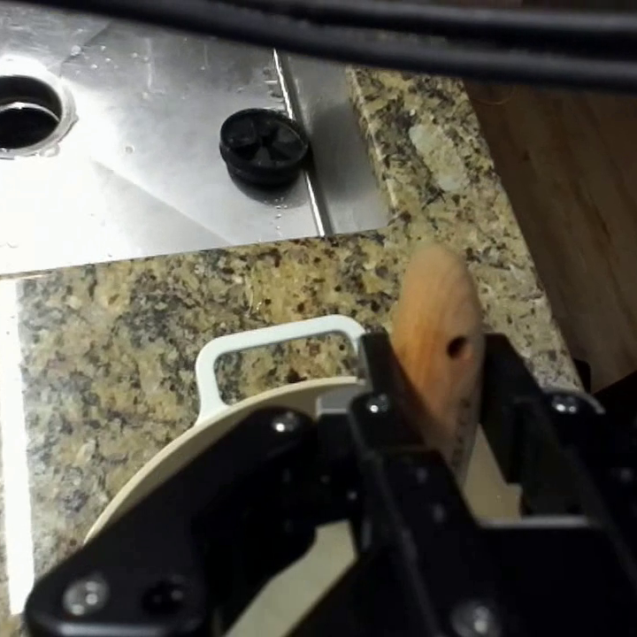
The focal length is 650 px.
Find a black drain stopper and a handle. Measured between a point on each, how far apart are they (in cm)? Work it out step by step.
Black drain stopper: at (264, 142), depth ≈ 62.1 cm
Handle: at (335, 324), depth ≈ 30.7 cm
Gap in the image plane ≈ 18.2 cm
Depth gap = 62.1 − 30.7 = 31.4 cm
Straight-line distance = √(gap in the image plane² + depth gap²) = √(18.2² + 31.4²) = 36.3 cm
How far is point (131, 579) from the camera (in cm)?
8.8
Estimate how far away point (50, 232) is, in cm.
57.7
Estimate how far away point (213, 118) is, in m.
0.65
